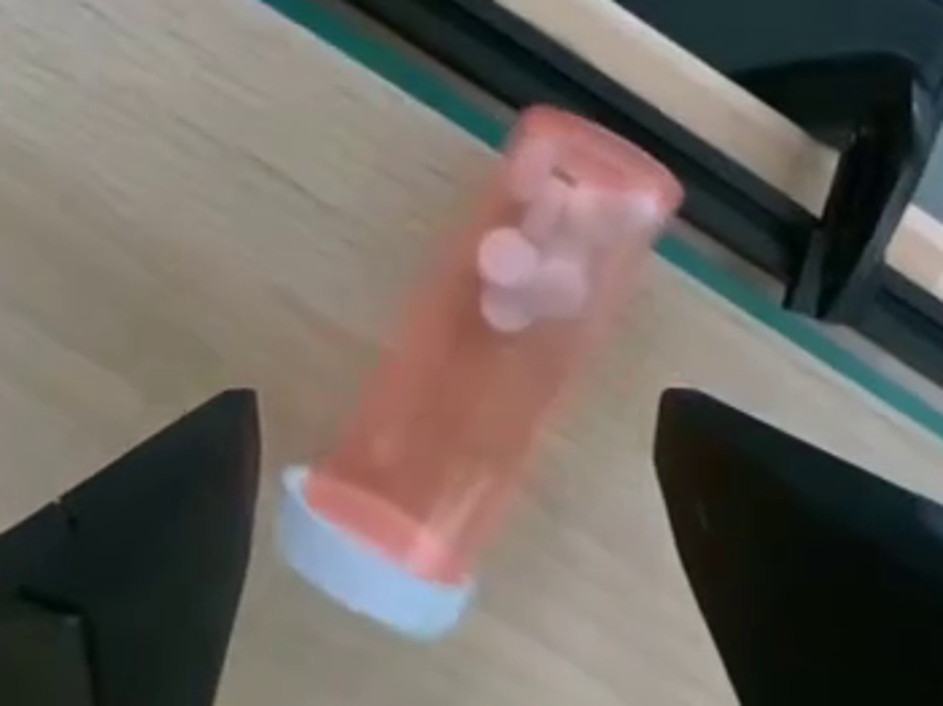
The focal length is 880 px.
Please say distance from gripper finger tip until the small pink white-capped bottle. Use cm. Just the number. 1.3
